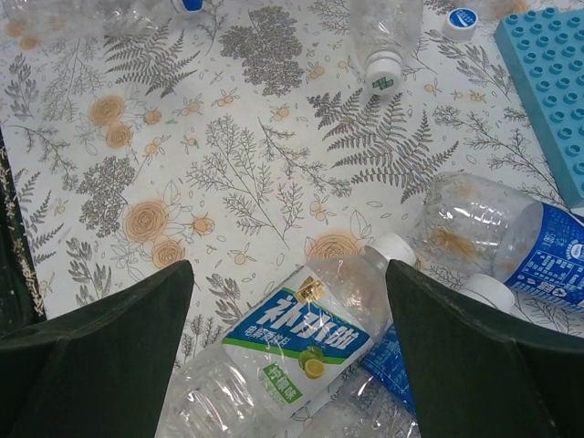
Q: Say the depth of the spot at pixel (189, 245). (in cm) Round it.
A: Roughly 31 centimetres.
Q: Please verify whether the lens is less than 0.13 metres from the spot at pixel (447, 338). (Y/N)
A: Y.
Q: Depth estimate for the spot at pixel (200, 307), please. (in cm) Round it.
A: Roughly 29 centimetres.
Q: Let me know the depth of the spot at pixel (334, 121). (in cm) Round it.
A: Roughly 34 centimetres.
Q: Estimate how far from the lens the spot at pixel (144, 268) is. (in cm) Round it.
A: Roughly 30 centimetres.
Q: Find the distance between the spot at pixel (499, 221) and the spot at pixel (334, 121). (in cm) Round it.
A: Roughly 17 centimetres.
